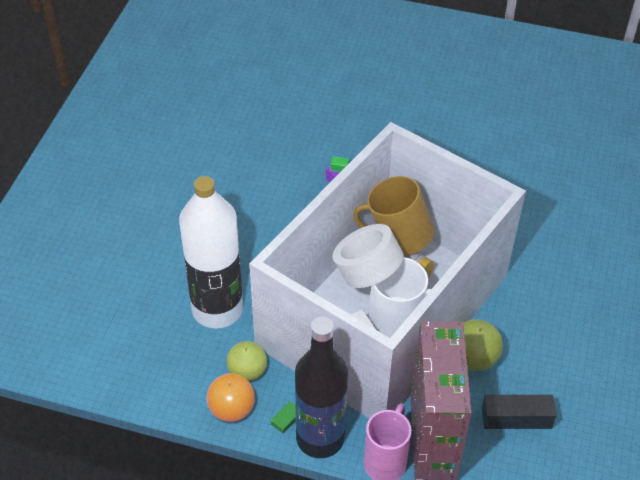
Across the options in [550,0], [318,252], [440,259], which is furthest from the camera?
[550,0]

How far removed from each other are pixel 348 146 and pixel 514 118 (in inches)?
13.37

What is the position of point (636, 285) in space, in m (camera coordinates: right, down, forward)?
(0.551, 0.079, 1.906)

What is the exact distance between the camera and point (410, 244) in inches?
72.29

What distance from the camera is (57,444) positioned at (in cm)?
256.9

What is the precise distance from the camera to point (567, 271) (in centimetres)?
192.4

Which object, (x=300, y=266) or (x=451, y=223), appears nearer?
(x=300, y=266)

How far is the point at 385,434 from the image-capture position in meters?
1.672

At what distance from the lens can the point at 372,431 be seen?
1.647 metres

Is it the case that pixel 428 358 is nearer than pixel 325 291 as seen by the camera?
Yes

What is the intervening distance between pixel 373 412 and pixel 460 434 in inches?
7.84

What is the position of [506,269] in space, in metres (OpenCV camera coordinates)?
(0.323, 0.051, 1.897)

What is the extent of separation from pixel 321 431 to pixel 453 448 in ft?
0.643

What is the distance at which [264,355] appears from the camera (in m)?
1.753

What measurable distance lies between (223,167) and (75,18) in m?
1.706

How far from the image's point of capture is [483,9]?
11.834ft

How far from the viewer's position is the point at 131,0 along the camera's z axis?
239.4 centimetres
